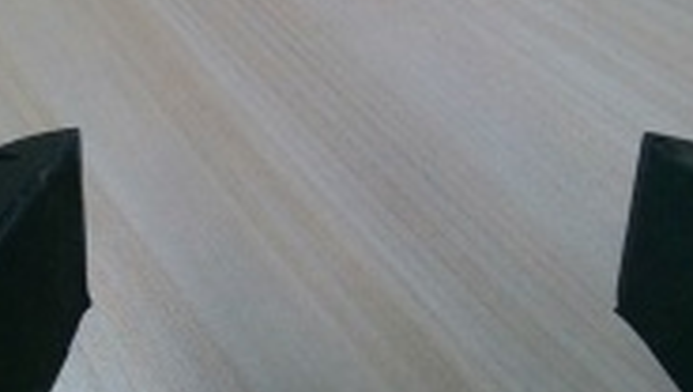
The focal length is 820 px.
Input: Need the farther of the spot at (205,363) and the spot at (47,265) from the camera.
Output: spot at (205,363)
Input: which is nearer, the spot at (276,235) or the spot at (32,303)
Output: spot at (32,303)
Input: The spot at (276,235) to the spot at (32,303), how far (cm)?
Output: 7.5
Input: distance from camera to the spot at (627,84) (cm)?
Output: 16.3
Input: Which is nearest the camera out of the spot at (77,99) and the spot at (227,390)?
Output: spot at (227,390)
